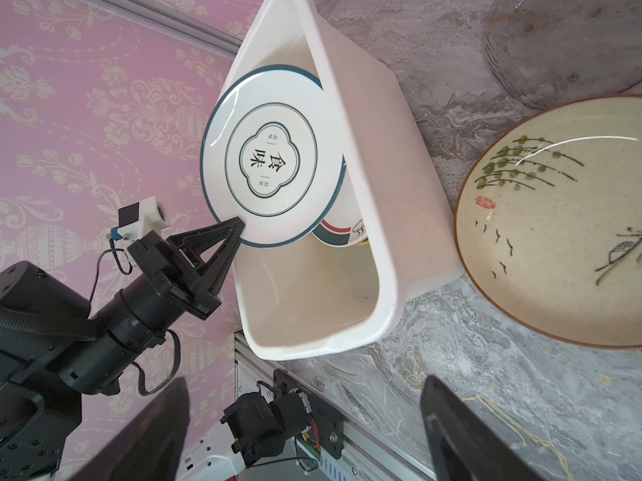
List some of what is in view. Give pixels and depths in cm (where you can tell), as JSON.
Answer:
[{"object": "clear glass plate", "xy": [571, 45]}, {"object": "white dark-rimmed plate", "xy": [272, 158], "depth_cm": 30.5}]

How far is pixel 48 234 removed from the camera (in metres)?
0.509

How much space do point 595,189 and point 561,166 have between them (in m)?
0.029

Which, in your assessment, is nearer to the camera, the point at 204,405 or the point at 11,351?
the point at 11,351

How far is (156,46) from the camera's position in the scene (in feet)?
2.023

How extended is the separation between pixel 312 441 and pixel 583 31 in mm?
627

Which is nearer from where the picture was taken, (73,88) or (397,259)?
(397,259)

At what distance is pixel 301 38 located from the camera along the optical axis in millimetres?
319

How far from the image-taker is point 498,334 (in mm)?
304

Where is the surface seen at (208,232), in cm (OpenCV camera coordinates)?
(-12.6, -0.9, 30.5)

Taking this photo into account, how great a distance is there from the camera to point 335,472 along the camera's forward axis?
0.489m

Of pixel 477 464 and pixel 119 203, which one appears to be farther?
pixel 119 203

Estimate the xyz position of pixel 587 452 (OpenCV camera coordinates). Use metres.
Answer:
(0.225, 0.168, 0.259)

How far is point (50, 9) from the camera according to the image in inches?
19.46

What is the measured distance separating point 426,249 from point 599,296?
0.139 m

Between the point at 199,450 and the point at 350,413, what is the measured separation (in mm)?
235

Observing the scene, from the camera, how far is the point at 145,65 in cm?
60.4

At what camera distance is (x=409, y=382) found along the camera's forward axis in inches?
15.02
